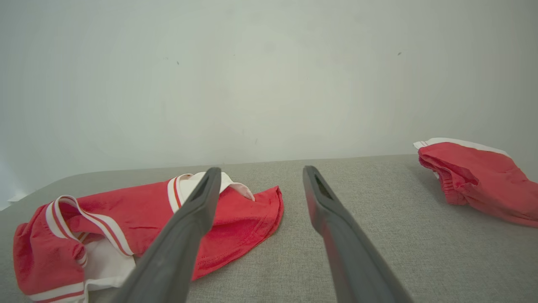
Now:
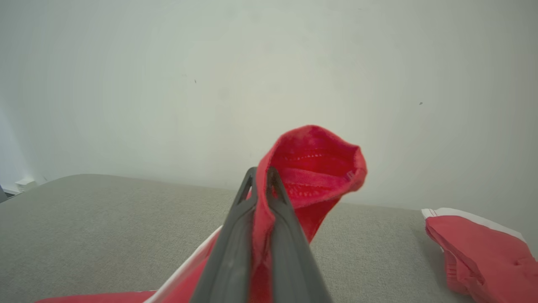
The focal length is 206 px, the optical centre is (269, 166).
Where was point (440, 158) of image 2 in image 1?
[424, 104]
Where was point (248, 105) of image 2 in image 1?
[235, 78]
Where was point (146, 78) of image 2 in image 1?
[127, 66]
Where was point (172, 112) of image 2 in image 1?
[159, 97]
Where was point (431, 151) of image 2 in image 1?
[415, 99]
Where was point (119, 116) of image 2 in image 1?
[105, 110]
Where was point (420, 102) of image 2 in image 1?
[400, 52]
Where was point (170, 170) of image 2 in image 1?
[165, 157]
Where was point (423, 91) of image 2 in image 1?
[401, 41]
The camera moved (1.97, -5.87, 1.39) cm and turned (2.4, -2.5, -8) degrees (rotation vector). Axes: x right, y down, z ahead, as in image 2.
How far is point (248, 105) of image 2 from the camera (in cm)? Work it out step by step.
In image 1: (235, 78)
Lens distortion: small
Without the rotation = (235, 78) rotated by (-2.4, 2.5, 8) degrees = (256, 85)
Parallax in y = 85 - 105 = -20 px
Pixels from centre = 85 - 166 = -81 px
Depth = (focal length * move down - pixels from centre * move ahead) / parallax = (206 * (-5.87) - (-81) * 1.39) / (-20) = (-1209.22 - (-112.59)) / (-20) = -1096.63 / (-20) = 54.8 cm
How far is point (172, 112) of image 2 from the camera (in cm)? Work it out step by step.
In image 1: (159, 97)
Lens distortion: small
Without the rotation = (159, 97) rotated by (-2.4, 2.5, 8) degrees = (181, 94)
Parallax in y = 94 - 112 = -18 px
Pixels from centre = 94 - 166 = -72 px
Depth = (focal length * move down - pixels from centre * move ahead) / parallax = (206 * (-5.87) - (-72) * 1.39) / (-18) = (-1209.22 - (-100.08)) / (-18) = -1109.14 / (-18) = 61.6 cm
